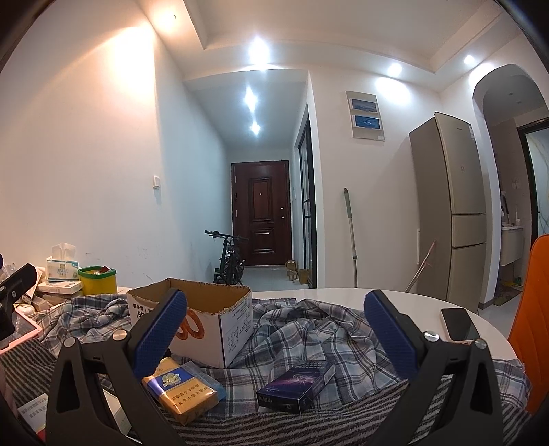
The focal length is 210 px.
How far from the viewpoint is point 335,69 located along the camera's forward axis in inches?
62.24

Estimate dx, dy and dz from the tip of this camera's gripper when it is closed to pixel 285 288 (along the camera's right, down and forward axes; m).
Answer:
(0.167, 0.803, 2.786)

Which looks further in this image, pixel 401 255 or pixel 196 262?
pixel 196 262

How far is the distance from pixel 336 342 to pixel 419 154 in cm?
189.8

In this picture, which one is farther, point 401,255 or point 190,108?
point 190,108

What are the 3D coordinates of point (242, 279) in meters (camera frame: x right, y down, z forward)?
(-0.518, 0.836, 3.397)

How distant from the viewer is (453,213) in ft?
3.754

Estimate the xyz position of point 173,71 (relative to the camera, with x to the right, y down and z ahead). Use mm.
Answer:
(-915, -1436, 1352)

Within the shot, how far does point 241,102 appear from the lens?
2.314m

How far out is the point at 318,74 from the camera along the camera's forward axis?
62.44 inches

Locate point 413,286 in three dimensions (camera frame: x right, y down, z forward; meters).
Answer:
(1.300, 0.536, 1.603)

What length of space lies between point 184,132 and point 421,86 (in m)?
2.742

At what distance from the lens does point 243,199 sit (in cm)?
431.6

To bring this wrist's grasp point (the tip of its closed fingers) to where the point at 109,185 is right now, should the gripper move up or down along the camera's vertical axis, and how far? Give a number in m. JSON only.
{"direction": "up", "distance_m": 0.269}

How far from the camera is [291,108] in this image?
249.2cm

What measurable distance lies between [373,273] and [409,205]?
0.701 metres

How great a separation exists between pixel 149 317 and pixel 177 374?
0.551 feet

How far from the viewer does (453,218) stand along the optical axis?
1.148 metres

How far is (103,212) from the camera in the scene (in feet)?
2.676

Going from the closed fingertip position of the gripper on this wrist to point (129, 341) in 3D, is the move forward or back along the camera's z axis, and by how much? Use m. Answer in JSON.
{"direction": "back", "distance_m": 0.071}

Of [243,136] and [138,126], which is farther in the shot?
[243,136]

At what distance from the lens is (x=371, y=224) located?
1.622 metres

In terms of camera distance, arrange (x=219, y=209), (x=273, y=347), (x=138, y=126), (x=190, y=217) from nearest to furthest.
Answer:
(x=273, y=347) → (x=138, y=126) → (x=190, y=217) → (x=219, y=209)

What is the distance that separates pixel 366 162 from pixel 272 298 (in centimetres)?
151.5

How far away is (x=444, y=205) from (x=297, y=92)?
6.353ft

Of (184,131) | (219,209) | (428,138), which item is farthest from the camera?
(219,209)

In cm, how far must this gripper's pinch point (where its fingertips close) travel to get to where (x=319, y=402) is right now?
17.0
